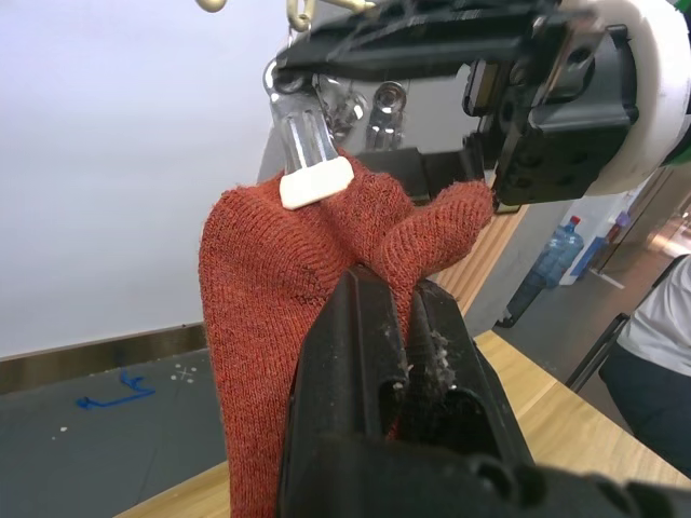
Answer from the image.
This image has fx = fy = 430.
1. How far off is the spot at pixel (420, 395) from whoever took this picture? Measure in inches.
2.7 inches.
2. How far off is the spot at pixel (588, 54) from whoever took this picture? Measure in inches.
4.3 inches.
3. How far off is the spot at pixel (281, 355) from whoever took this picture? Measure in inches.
3.9 inches.
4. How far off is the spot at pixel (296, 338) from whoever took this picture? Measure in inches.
3.9 inches.
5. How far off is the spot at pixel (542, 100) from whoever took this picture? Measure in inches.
4.6 inches.
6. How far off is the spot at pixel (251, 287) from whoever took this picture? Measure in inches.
4.2 inches.
